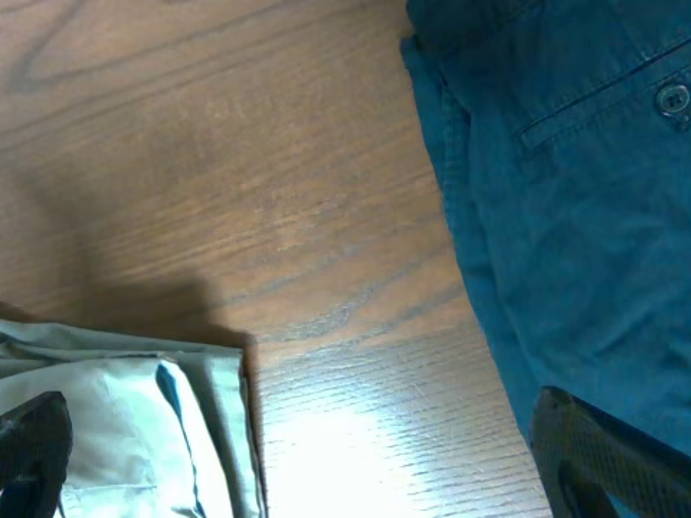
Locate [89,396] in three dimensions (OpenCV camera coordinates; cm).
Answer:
(-18.2, 9.8, 31.4)

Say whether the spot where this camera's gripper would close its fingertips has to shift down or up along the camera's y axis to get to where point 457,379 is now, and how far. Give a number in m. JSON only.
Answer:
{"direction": "down", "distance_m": 0.035}

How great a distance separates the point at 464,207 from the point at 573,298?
0.071 metres

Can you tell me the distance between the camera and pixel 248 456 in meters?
0.297

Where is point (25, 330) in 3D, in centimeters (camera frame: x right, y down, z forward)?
(-23.7, 5.3, 32.0)

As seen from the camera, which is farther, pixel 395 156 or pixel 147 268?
pixel 147 268

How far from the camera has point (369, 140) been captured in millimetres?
280

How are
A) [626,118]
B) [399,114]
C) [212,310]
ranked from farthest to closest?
[212,310]
[399,114]
[626,118]

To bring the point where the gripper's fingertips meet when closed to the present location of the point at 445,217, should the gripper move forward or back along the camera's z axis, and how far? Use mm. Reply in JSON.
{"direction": "forward", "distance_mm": 173}

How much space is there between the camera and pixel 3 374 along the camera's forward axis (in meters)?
0.323

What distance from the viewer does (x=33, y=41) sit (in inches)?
12.24

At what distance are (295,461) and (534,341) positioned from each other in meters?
0.160

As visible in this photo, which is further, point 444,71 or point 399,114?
point 399,114

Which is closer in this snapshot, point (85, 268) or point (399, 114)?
point (399, 114)

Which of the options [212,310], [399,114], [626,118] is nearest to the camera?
[626,118]

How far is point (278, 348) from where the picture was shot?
293 mm

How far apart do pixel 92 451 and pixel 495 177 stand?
0.321 m

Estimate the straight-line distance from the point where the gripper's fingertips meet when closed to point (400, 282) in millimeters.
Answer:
192

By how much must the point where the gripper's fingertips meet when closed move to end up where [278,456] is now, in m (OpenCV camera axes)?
(-0.033, 0.092, 0.202)

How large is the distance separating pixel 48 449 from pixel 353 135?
0.769ft

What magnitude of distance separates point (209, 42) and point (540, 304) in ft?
0.826

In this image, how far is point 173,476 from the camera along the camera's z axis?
12.07 inches

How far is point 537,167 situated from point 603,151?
0.102 feet

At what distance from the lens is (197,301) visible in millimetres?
301

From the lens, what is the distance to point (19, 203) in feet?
1.046

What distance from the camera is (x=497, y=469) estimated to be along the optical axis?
0.276 meters

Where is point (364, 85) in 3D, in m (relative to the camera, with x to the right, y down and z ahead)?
(0.011, -0.103, 0.279)
